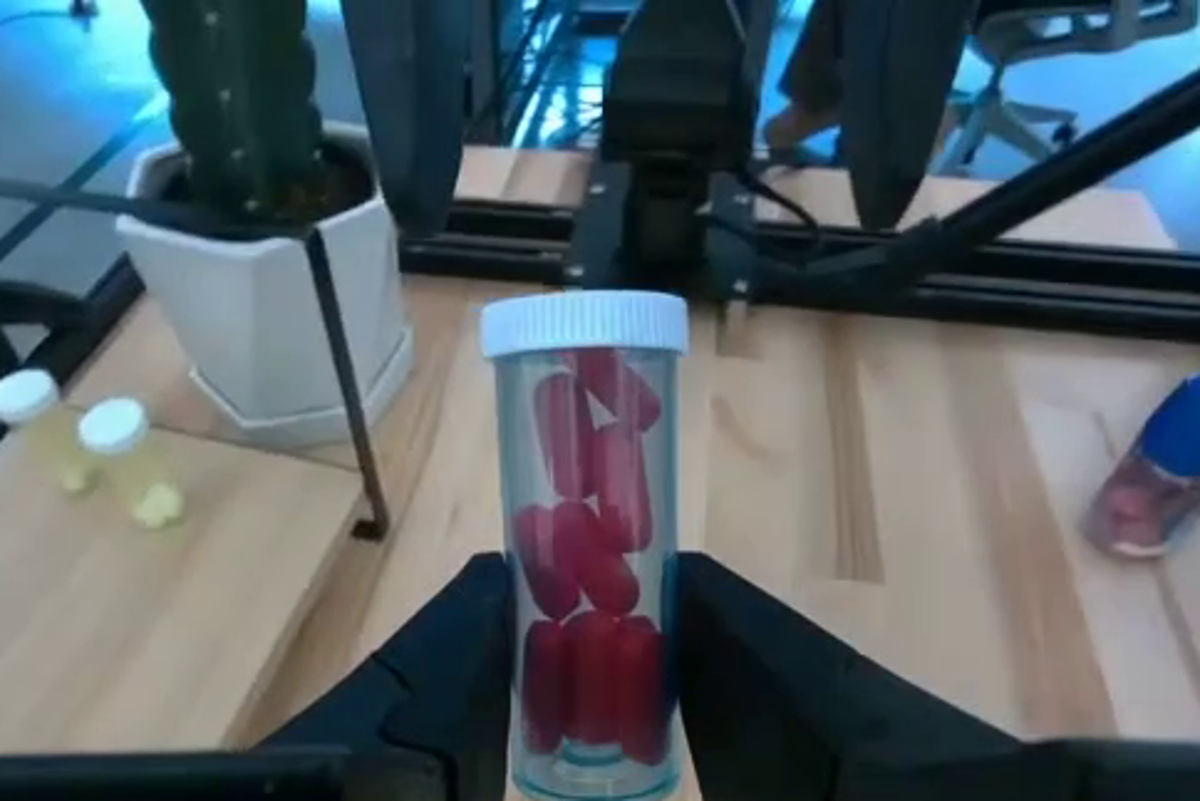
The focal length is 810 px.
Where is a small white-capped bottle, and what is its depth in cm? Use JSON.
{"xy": [26, 407], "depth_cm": 35.0}
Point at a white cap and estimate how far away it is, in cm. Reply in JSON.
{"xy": [561, 321], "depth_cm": 9.2}
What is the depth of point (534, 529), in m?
0.096
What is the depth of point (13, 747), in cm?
30.2
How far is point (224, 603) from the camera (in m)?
0.343
